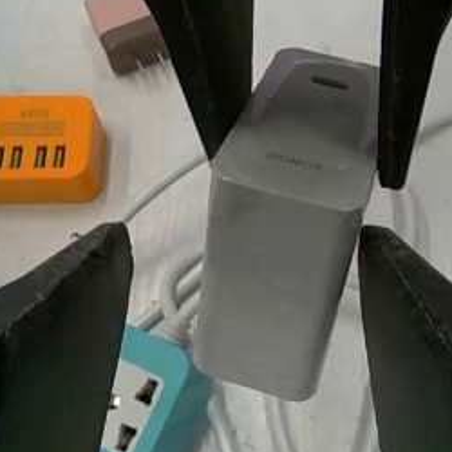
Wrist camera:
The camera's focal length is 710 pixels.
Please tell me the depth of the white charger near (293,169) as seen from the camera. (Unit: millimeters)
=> 132mm
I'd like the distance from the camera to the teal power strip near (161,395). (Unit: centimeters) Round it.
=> 29cm
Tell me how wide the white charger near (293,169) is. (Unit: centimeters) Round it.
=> 3cm
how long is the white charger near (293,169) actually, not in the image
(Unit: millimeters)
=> 76mm
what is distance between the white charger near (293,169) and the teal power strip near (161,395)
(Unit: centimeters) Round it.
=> 19cm
